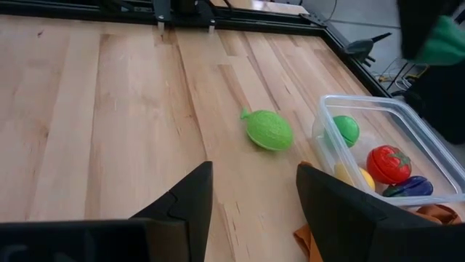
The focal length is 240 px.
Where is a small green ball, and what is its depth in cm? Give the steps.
Location: (346, 124)
Edge pixels: (342, 116), (356, 141)
Apparent span = √((356 - 342)² + (141 - 116)²) = 29 px
Real span ≈ 4.2 cm
Depth = focal length · real span / apparent span = 240 · 4.2 / 29 = 34.8 cm
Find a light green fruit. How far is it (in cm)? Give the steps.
Location: (269, 127)
Edge pixels: (246, 129), (292, 132)
Apparent span = √((292 - 246)² + (132 - 129)²) = 46 px
Real span ≈ 6.3 cm
Depth = focal length · real span / apparent span = 240 · 6.3 / 46 = 32.9 cm
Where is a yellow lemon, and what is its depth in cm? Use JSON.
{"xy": [339, 171], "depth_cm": 30.4}
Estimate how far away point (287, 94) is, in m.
0.44
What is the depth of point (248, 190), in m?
0.29
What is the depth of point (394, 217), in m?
0.06
